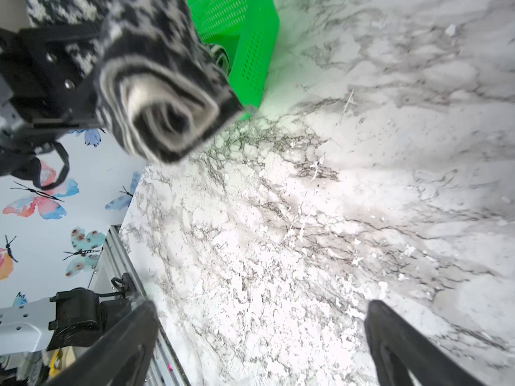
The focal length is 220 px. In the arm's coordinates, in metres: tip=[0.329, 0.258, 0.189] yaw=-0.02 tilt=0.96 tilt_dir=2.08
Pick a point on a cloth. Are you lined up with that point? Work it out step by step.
Cloth: at (167, 98)
Where the gripper would land if lowered straight down: (355, 288)
Error right in the image ≈ -0.052 m
Error up in the image ≈ 0.115 m
Image right, in the arm's axes = (cos(yaw), sin(yaw)) = (cos(-0.02), sin(-0.02)) = (1.000, -0.020)
Image up, in the arm's axes = (-sin(yaw), cos(yaw)) = (0.020, 1.000)
Move = error right * image right + error up * image up = -0.052 * (1.000, -0.020) + 0.115 * (0.020, 1.000) = (-0.050, 0.116) m
New position = tip + move = (0.329, 0.258) + (-0.050, 0.116) = (0.279, 0.374) m
Distance to move = sqrt((-0.050)^2 + 0.116^2) = 0.126 m
Lined up (within 0.02 m)? 0.126 >= 0.02, so no
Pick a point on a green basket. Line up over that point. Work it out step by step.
Green basket: at (246, 31)
Where the gripper would land if lowered straight down: (355, 288)
Error right in the image ≈ -0.081 m
Error up in the image ≈ 0.316 m
Image right, in the arm's axes = (cos(yaw), sin(yaw)) = (cos(-0.02), sin(-0.02)) = (1.000, -0.020)
Image up, in the arm's axes = (-sin(yaw), cos(yaw)) = (0.020, 1.000)
Move = error right * image right + error up * image up = -0.081 * (1.000, -0.020) + 0.316 * (0.020, 1.000) = (-0.075, 0.318) m
New position = tip + move = (0.329, 0.258) + (-0.075, 0.318) = (0.254, 0.576) m
Distance to move = sqrt((-0.075)^2 + 0.318^2) = 0.327 m
Lined up already (within 0.02 m)? 0.327 >= 0.02, so no
